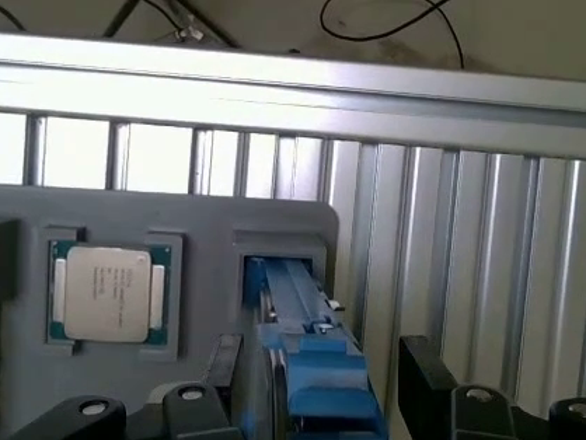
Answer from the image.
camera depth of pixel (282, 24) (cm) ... 105
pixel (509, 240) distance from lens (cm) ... 27
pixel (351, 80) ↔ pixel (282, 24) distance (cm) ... 85
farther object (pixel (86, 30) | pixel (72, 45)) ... pixel (86, 30)
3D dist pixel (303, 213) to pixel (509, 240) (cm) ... 10
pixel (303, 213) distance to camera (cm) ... 26
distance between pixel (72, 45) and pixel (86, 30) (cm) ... 90
